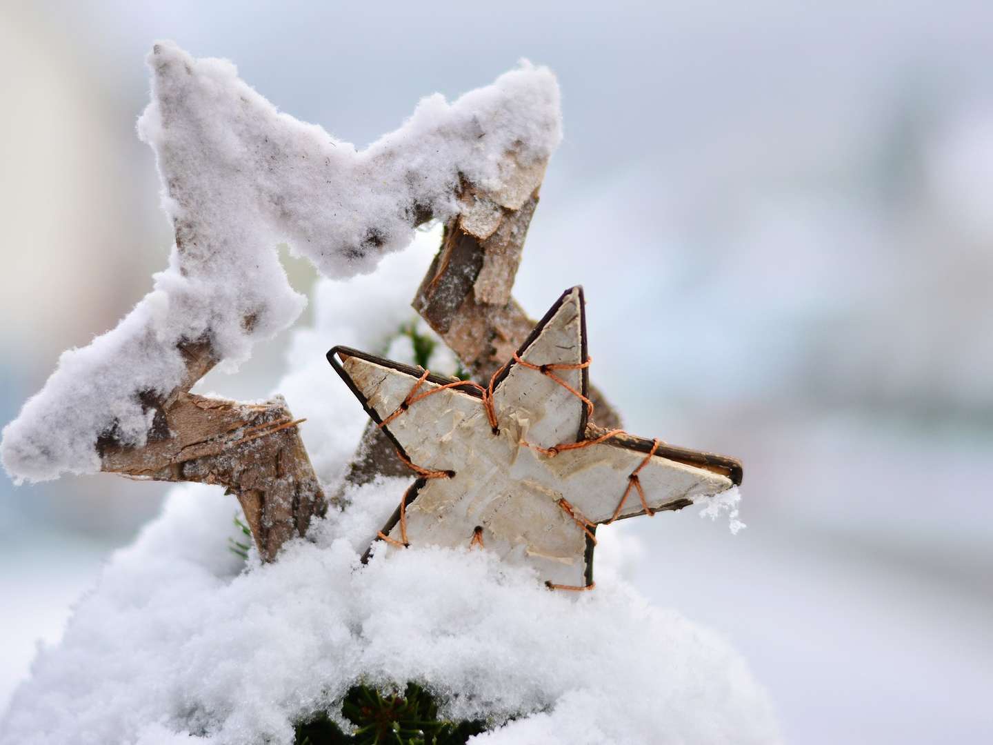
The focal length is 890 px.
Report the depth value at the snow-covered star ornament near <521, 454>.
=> Roughly 19.9 centimeters
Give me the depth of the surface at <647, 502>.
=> Roughly 19.8 centimeters
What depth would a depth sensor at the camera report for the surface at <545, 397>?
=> Roughly 19.4 centimeters
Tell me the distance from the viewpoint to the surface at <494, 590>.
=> Roughly 19.6 centimeters
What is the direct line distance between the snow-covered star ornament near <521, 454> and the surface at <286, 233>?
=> Roughly 7.1 centimeters
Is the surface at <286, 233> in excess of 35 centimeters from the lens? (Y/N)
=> N
